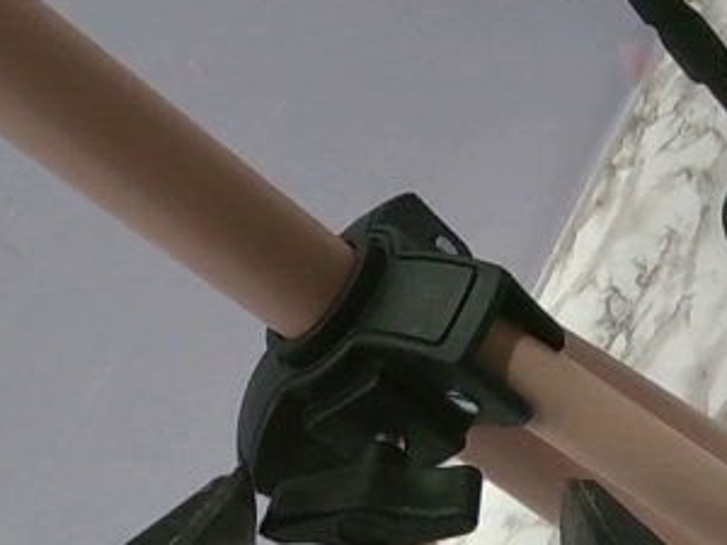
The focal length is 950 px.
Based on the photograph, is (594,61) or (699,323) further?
(594,61)

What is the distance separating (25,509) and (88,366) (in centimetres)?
8.9

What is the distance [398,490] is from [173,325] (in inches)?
18.62

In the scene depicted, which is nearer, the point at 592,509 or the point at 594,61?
the point at 592,509

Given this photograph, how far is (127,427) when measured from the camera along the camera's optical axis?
58.1cm

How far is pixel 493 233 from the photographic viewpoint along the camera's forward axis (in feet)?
2.40

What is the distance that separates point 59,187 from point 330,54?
207 mm

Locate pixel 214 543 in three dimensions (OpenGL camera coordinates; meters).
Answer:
(-0.019, -0.034, -0.119)

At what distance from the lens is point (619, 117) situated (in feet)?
2.60

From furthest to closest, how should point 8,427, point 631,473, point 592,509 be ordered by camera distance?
point 8,427 > point 631,473 > point 592,509

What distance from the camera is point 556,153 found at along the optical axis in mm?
767

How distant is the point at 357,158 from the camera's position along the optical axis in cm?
67.5

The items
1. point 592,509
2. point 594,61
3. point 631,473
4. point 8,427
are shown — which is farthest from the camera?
point 594,61

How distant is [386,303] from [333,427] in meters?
0.02

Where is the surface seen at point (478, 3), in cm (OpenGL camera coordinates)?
(8.8, 20.1, -73.9)

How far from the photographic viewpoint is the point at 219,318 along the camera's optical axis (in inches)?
24.25

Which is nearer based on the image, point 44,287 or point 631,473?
point 631,473

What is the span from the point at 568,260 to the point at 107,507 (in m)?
0.38

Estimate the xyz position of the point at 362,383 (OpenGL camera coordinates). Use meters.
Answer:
(0.000, -0.018, -0.150)

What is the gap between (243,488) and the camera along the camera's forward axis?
0.14 meters

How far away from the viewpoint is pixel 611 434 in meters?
0.14

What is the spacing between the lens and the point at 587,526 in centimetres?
11.7

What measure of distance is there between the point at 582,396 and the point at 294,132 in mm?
526
